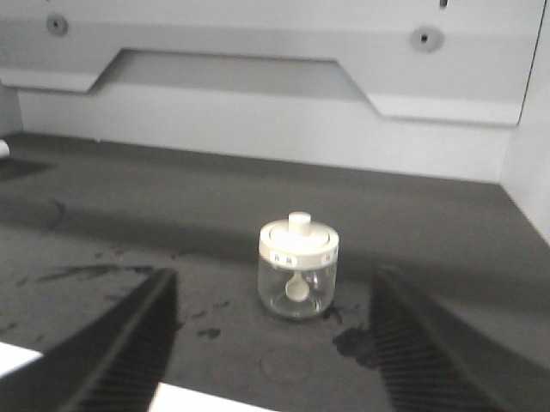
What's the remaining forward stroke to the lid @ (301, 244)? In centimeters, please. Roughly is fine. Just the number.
26

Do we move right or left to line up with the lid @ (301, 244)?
right

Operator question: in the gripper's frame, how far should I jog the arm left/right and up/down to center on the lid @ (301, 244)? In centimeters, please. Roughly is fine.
right by 3, then down by 12

